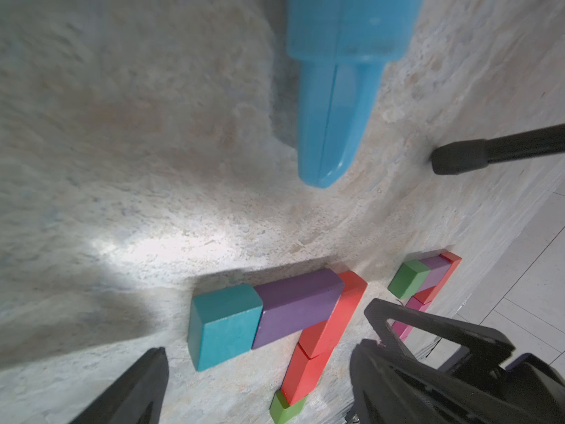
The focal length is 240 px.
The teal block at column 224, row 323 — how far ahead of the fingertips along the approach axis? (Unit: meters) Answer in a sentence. The teal block at column 224, row 323 lies ahead of the gripper tips, along the gripper axis, by 0.006 meters.
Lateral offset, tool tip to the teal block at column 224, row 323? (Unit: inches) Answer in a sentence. I need to move sideways to line up with the teal block at column 224, row 323, and the move is 0.6 inches to the left.
